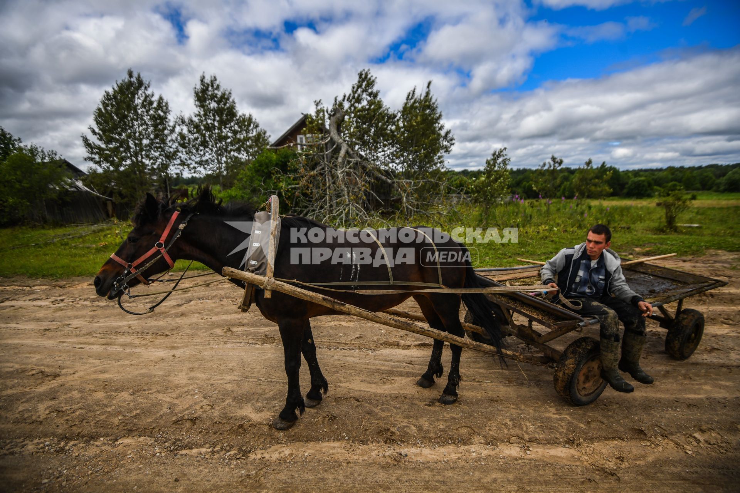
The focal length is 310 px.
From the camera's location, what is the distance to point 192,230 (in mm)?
2871

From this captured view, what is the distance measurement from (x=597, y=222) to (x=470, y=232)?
574cm

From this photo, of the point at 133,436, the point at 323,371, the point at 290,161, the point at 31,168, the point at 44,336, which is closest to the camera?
the point at 133,436

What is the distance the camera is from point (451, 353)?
4285 mm

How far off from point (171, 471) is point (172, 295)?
4.93 m

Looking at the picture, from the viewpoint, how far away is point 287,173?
1081 cm

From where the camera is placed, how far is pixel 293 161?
10.2m

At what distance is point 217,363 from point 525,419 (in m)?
3.58

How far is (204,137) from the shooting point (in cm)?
1939

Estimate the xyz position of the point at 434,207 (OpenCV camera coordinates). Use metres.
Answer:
(2.25, -1.35, 10.77)

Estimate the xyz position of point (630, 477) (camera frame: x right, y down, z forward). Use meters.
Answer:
(1.94, 1.72, 2.31)

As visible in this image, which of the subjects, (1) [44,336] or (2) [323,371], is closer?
(2) [323,371]

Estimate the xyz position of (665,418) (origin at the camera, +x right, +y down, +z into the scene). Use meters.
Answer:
(2.74, 1.60, 2.88)

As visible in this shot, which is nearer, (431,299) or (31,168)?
(431,299)

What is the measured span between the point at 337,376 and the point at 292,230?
6.23ft

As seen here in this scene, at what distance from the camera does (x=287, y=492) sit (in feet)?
7.39

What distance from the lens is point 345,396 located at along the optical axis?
3.35 meters

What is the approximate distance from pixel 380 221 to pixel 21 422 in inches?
296

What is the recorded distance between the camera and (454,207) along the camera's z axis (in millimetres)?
10594

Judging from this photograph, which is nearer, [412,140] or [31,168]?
[412,140]

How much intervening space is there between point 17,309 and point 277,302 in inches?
257

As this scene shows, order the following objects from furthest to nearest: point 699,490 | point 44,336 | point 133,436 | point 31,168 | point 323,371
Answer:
point 31,168
point 44,336
point 323,371
point 133,436
point 699,490

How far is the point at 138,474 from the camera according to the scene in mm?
2441
